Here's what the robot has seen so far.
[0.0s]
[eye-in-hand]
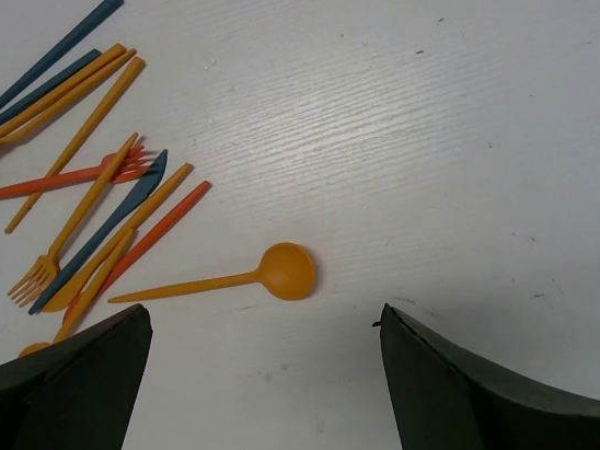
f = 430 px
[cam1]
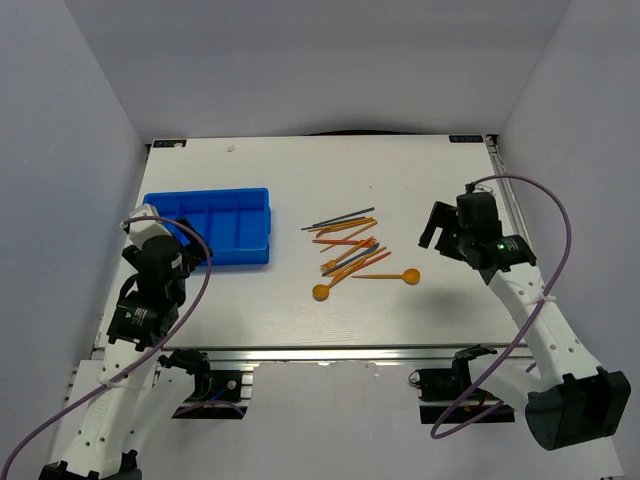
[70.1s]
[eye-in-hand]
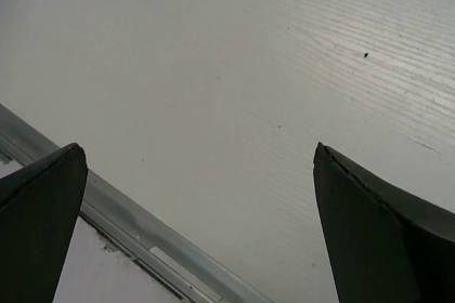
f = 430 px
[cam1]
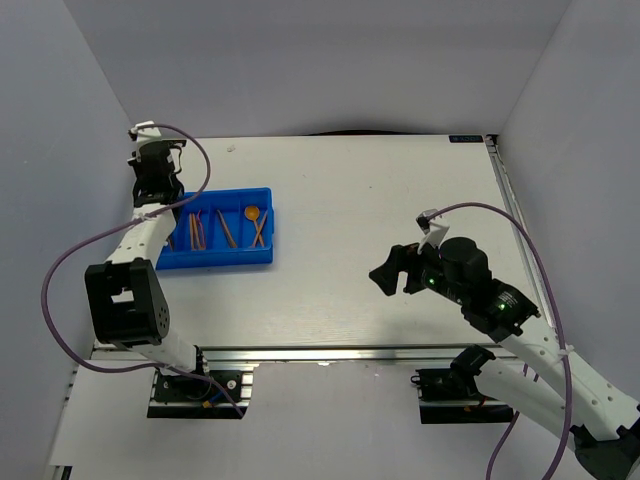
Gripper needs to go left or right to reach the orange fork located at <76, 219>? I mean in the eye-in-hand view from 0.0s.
left
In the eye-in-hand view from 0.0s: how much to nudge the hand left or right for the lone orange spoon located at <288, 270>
0.4 inches right
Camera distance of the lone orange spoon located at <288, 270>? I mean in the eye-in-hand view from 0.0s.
11.7 inches
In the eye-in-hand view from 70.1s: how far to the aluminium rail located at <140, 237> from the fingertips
10.1 inches
